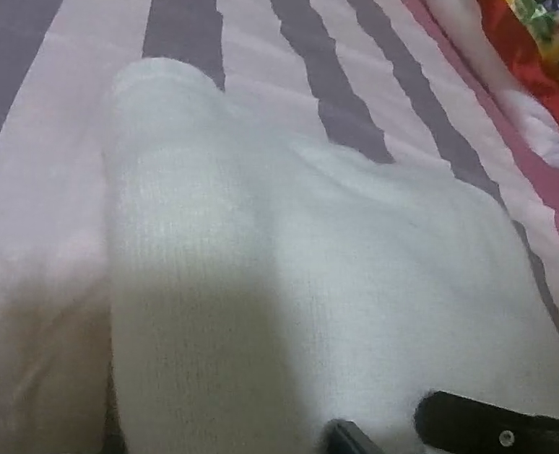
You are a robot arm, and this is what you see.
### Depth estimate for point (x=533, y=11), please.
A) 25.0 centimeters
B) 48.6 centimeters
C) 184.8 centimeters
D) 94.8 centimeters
B

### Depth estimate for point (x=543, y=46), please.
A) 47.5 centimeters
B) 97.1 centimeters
A

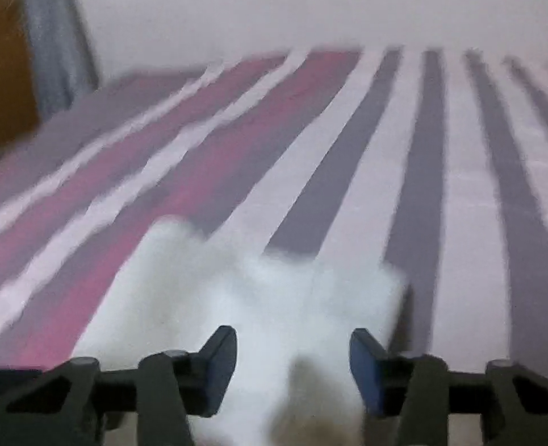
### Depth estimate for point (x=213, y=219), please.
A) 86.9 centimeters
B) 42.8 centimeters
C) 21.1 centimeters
B

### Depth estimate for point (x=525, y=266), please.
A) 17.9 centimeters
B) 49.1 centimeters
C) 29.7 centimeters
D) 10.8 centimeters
C

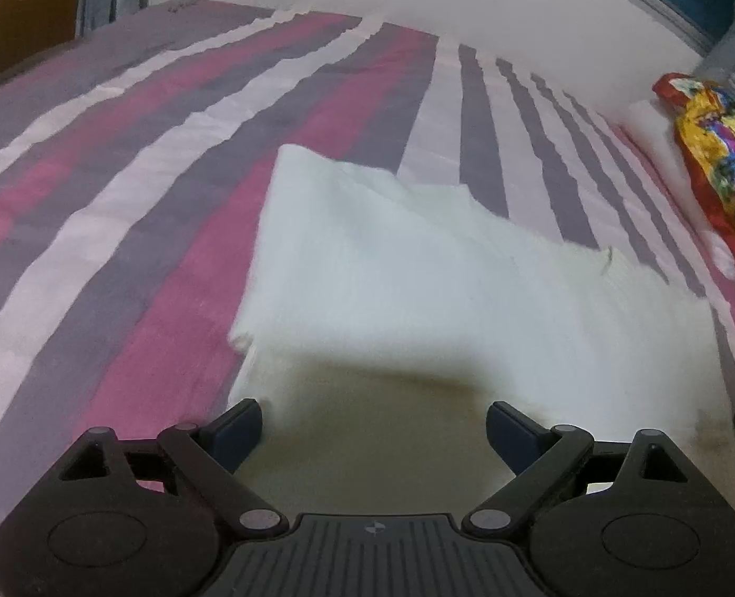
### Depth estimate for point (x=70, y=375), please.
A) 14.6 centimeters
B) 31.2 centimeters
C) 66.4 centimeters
A

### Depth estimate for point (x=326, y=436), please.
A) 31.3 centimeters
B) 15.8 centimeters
B

